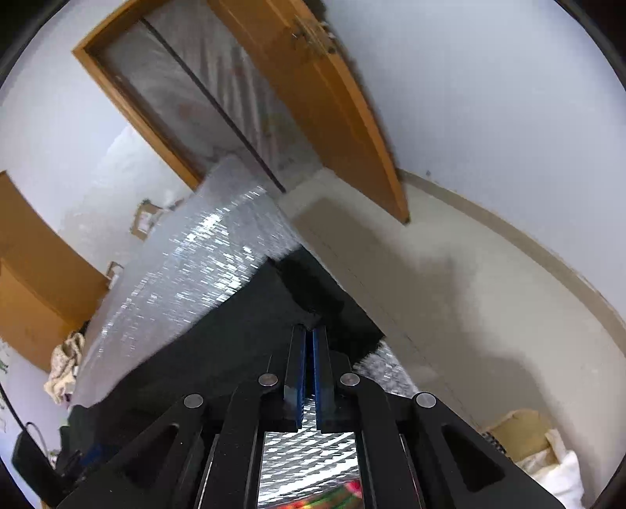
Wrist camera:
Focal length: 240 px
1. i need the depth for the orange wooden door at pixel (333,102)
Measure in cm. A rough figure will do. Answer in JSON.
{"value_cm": 80}
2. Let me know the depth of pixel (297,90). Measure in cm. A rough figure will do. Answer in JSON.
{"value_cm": 101}
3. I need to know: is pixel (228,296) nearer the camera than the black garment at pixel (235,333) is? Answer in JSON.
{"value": false}
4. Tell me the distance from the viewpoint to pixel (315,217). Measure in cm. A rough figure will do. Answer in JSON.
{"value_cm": 155}
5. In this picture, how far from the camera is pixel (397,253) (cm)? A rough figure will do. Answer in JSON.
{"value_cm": 106}
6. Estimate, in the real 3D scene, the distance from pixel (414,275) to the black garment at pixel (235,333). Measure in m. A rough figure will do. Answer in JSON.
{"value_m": 0.92}
